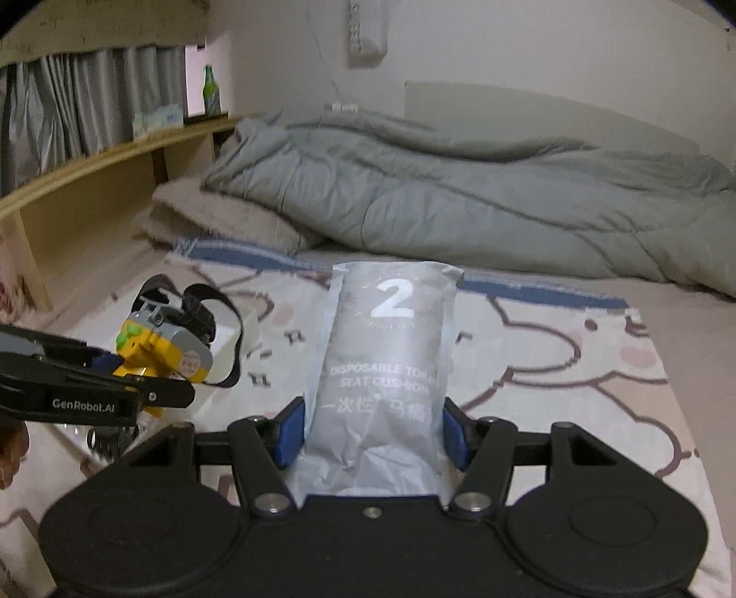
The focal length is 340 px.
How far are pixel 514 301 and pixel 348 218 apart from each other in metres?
0.38

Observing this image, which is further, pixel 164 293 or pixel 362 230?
pixel 362 230

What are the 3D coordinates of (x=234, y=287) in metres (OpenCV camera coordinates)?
(-0.263, -0.062, 0.602)

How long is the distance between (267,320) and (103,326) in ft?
0.99

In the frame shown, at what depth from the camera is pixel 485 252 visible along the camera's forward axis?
0.66 m

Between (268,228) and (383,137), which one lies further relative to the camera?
(383,137)

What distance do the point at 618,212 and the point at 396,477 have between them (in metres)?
0.77

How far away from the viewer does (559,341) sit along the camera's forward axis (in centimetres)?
45.3

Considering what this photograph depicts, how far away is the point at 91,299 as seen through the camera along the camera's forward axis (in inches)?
22.62

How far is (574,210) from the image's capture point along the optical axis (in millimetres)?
620

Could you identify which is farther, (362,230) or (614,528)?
(362,230)

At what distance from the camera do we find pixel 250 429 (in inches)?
3.45

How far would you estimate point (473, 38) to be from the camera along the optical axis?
2.668 feet

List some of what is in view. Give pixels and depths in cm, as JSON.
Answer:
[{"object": "green bottle", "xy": [210, 90], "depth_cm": 100.2}, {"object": "grey packet", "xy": [386, 364], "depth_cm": 13.0}]

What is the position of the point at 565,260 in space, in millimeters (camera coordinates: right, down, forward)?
(392, -124, 624)

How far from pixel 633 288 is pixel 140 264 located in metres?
1.16

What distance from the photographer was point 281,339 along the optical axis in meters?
0.50

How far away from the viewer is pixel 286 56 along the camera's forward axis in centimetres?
98.9
